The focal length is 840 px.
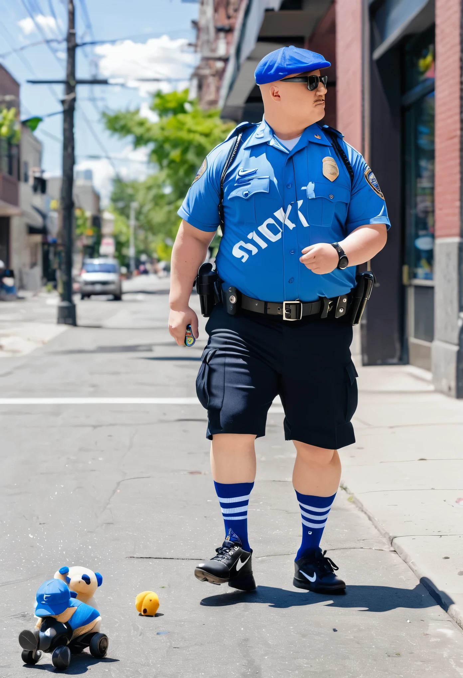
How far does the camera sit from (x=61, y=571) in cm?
284

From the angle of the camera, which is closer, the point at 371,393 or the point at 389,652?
the point at 389,652

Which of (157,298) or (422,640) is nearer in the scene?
(422,640)

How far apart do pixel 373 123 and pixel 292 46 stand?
7.95 meters

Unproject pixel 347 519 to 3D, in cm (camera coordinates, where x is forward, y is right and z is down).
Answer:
(448, 62, 97)

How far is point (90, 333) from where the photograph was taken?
55.8ft

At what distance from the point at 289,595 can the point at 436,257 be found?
5.82 meters

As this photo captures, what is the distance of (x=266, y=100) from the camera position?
10.9ft

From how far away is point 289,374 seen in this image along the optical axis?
10.8 ft

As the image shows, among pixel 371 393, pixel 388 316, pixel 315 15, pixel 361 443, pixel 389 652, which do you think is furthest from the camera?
pixel 315 15

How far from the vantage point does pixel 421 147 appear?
10391mm

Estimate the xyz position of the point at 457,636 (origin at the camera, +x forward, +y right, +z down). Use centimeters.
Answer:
(296, 80, 105)

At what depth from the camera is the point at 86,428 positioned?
7.02 metres

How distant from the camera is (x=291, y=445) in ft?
21.3

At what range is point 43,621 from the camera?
272cm

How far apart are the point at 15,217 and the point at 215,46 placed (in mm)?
17563

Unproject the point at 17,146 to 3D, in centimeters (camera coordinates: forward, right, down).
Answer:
(4344, -1110, -1001)

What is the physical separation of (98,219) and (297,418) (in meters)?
75.1

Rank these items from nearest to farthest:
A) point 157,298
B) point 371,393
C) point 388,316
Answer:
1. point 371,393
2. point 388,316
3. point 157,298

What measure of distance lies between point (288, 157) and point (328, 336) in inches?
28.4

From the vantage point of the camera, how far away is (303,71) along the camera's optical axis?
3.22 meters

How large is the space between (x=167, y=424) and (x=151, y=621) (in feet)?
13.7
